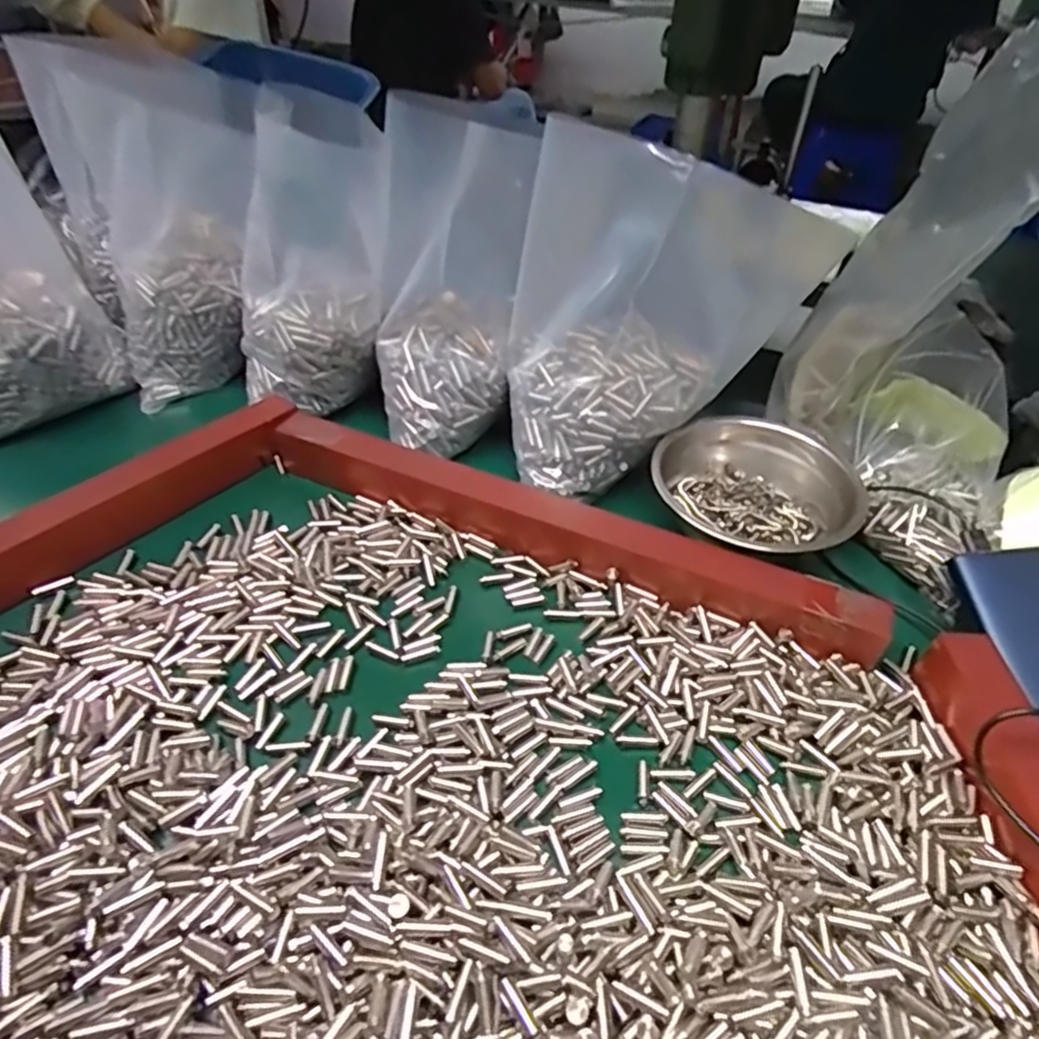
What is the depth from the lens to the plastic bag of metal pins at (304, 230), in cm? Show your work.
Opposite edges: (321, 93), (304, 410)
Actual span parallel to the image plane ≈ 23.2 cm
Apparent span = √((321 - 304)² + (410 - 93)²) = 317 px
Focal length ≈ 640 px
Distance from the camera = focal length × actual span / apparent span = 640 × 23.2 / 317 = 46.8 cm
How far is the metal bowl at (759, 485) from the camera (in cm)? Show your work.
Opposite edges: (651, 455), (866, 517)
Actual span parallel to the image plane ≈ 15.2 cm
Apparent span = √((866 - 651)² + (517 - 455)²) = 224 px
Distance from the camera = focal length × actual span / apparent span = 640 × 15.2 / 224 = 43.4 cm
